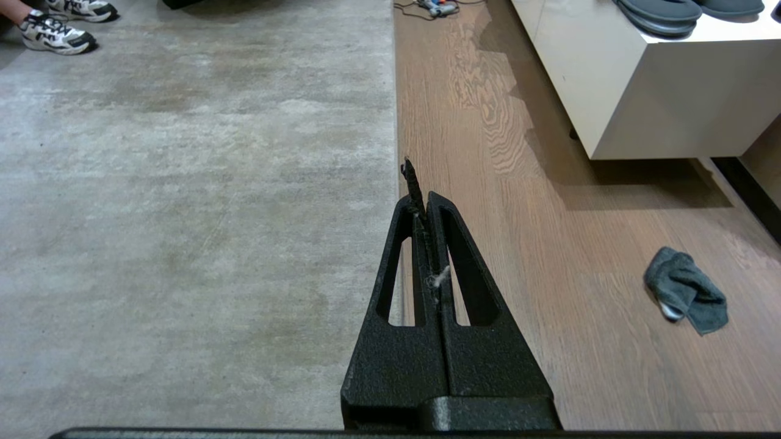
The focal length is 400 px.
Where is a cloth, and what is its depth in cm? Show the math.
Pixel: (686, 292)
Edges: (662, 313), (706, 275)
Apparent size = √((706 − 662)² + (313 − 275)²) = 58 px
True size ≈ 12.0 cm
Distance = focal length × true size ÷ apparent size = 400 × 12.0 ÷ 58 = 82.8 cm
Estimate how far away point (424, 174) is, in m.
1.071
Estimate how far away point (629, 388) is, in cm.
73.9
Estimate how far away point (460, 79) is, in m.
1.398
